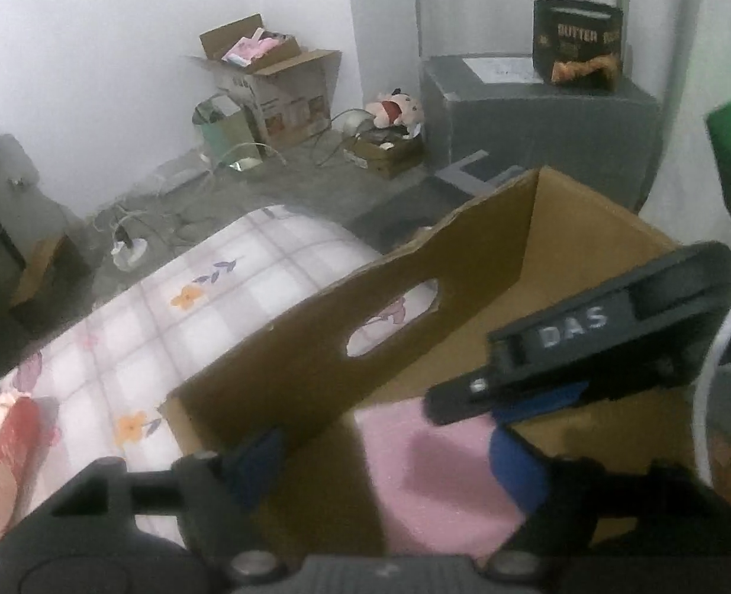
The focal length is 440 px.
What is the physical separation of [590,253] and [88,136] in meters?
1.692

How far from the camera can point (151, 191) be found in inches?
59.18

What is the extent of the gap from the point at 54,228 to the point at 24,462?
151.7 cm

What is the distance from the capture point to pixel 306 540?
23.0 centimetres

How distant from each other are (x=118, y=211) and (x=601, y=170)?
1.567 m

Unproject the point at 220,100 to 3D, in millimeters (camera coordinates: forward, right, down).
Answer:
(1451, -532, -723)

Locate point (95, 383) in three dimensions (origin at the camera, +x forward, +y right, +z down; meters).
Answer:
(0.347, -0.249, 0.074)

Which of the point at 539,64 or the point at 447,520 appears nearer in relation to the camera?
the point at 447,520

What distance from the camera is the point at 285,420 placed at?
0.248 m

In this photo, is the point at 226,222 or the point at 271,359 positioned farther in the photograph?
the point at 226,222

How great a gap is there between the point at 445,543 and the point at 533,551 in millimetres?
182

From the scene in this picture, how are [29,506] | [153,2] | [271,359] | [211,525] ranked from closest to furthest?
1. [211,525]
2. [271,359]
3. [29,506]
4. [153,2]

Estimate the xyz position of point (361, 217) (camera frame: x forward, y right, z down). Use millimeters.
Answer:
(536, -5, -97)

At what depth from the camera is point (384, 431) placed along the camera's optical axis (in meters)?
0.270

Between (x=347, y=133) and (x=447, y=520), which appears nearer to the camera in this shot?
(x=447, y=520)

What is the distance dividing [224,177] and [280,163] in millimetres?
203

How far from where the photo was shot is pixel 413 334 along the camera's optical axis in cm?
28.9

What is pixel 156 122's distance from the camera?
1487mm

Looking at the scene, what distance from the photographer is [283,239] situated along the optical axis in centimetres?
44.4

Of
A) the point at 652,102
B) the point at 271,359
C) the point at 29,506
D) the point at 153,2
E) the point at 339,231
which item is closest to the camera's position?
the point at 271,359

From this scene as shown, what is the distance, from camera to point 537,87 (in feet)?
2.757

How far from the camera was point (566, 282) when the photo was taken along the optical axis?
299 mm

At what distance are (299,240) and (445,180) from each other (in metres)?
0.232
